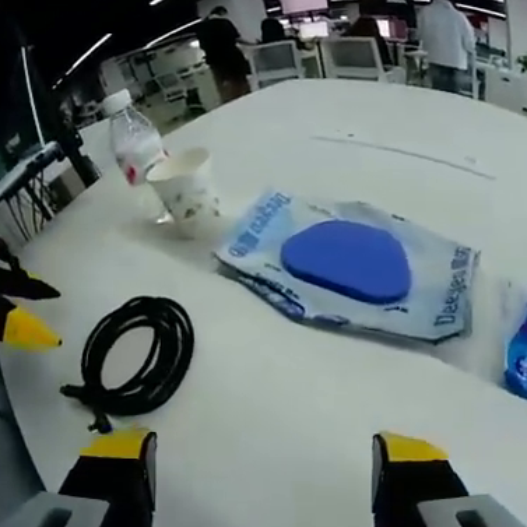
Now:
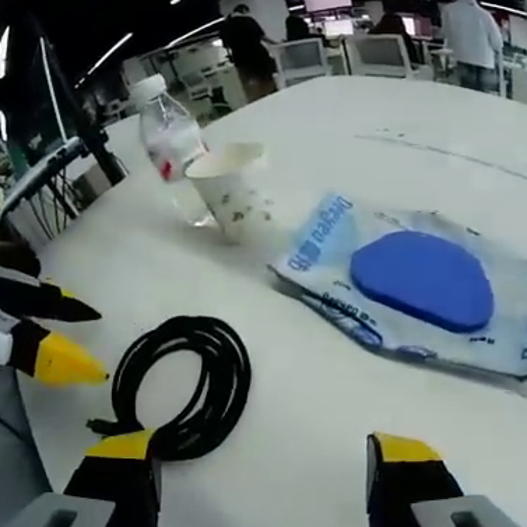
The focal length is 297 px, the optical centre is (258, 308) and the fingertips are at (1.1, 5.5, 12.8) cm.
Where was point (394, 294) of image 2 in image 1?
[319, 273]
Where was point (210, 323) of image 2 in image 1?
[163, 302]
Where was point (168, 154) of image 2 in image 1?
[132, 160]
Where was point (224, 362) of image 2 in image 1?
[173, 333]
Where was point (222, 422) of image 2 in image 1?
[169, 380]
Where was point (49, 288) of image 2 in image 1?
[18, 271]
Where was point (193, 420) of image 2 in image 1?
[146, 379]
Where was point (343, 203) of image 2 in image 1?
[281, 198]
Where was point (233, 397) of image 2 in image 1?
[178, 359]
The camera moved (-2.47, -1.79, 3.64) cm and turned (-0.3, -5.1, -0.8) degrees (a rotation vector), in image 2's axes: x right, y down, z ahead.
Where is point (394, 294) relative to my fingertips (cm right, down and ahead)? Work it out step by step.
Same point in image 1: (319, 273)
Lens distortion: too large to triangulate
Depth ≈ 18.0 cm
Right of the camera ≈ 8.9 cm
Down from the camera ≈ -0.9 cm
Offset = (right, down, depth) - fingertips = (8.9, -0.9, 18.0) - (1.1, 5.5, 12.8) = (7.8, -6.4, 5.2) cm
Between the fingers? no
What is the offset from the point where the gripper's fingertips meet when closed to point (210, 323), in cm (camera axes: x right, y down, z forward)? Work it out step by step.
Same point in image 1: (163, 302)
Lens distortion: small
With the camera's turn undone = (163, 302) rotated by (0.3, 5.1, 0.8) degrees = (191, 299)
Disparity in y = 299 - 323 = -24 px
Pixels from centre = 299 - 308 = -9 px
Depth = (focal length * move down - pixels from centre * move ahead) / disparity = (297 * (-1.79) - (-9) * 3.64) / (-24) = (-531.63 - (-32.76)) / (-24) = -498.87 / (-24) = 20.8 cm
Right of the camera = (x - centre x) * depth / focal length = (210 - 258) * 20.8 / 297 = -3.4 cm
Down from the camera = (y - centre y) * depth / focal length = (323 - 308) * 20.8 / 297 = 1.1 cm
Offset = (right, down, depth) - fingertips = (-3.4, 1.1, 20.8) - (1.1, 5.5, 12.8) = (-4.5, -4.4, 8.0) cm
Between the fingers? no
